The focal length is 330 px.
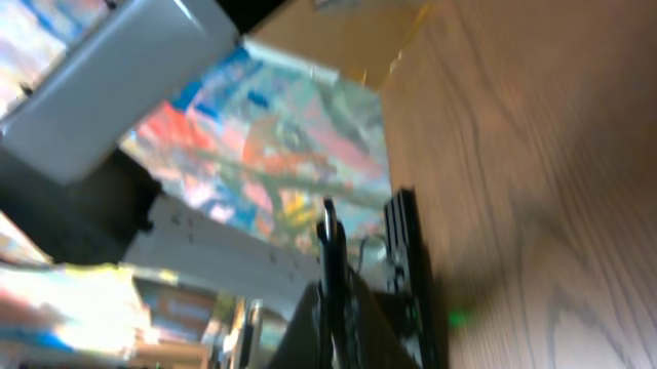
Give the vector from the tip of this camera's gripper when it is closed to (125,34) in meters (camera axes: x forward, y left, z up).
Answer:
(0.077, 0.104, 0.112)

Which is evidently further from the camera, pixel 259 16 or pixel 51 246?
pixel 51 246

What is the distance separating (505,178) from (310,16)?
53.3cm

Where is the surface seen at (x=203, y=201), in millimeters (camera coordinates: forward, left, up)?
(1276, 466, -72)

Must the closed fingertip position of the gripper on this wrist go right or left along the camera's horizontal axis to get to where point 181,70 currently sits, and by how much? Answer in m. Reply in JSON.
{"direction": "left", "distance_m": 0.081}

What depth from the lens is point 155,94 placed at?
0.195 metres

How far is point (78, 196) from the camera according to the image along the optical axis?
23.6cm

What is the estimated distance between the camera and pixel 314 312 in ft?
0.250

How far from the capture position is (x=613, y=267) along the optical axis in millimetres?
249

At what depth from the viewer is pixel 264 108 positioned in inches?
36.40

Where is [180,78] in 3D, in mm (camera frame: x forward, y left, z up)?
(190, 83, 60)

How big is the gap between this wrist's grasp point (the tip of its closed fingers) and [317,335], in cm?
2.8

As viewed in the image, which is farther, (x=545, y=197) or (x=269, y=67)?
(x=269, y=67)

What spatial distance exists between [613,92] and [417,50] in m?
0.426

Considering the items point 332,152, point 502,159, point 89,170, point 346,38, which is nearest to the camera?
point 89,170

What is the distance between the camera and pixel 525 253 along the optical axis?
0.322 meters

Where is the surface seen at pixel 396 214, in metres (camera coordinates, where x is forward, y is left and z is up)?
(0.545, -0.116, -0.052)

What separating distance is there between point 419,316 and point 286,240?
1.116 meters

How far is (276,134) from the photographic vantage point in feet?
3.281

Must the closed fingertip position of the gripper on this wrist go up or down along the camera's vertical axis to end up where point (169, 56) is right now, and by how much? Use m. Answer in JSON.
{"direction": "up", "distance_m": 0.104}

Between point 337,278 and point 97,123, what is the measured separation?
0.622 ft

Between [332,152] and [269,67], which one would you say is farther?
[332,152]

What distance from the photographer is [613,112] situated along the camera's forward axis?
0.277 m

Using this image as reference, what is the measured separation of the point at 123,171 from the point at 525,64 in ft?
1.414

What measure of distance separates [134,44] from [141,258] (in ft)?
0.592

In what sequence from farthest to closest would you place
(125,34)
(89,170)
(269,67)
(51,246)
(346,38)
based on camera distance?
(269,67)
(346,38)
(51,246)
(89,170)
(125,34)

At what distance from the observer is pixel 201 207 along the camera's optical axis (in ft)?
4.277
